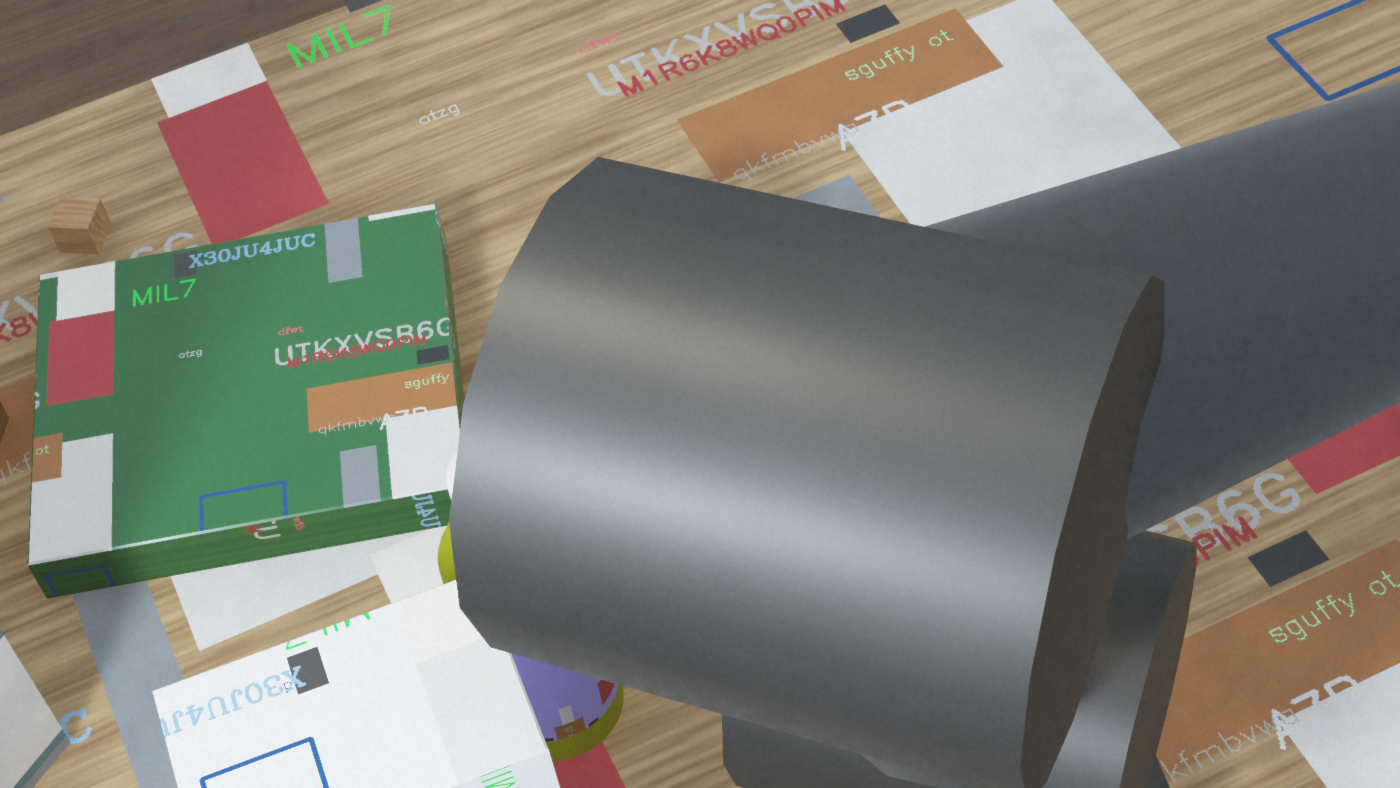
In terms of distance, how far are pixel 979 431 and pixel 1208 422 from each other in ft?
0.365

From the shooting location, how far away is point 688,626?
1.451 ft

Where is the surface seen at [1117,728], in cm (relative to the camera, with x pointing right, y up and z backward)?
(11.6, -9.3, -63.8)

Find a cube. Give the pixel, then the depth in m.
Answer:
(79, 225), 1.024 m

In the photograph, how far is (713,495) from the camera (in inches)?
16.91

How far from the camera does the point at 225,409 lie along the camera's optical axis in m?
0.941

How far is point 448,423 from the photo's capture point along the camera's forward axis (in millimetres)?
925

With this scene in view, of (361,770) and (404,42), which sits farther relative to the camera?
(404,42)

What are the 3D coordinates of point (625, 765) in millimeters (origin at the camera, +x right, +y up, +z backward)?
(-28, -137, -849)

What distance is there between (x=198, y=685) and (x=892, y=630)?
0.323 metres

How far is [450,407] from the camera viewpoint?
93.0 cm

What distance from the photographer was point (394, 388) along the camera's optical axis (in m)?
0.939

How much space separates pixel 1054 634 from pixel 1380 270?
0.178m

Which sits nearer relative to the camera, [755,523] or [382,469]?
[755,523]

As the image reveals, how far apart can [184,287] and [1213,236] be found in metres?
0.572

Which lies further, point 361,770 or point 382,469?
point 382,469

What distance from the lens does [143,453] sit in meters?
0.931

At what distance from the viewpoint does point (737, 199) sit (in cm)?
46.5
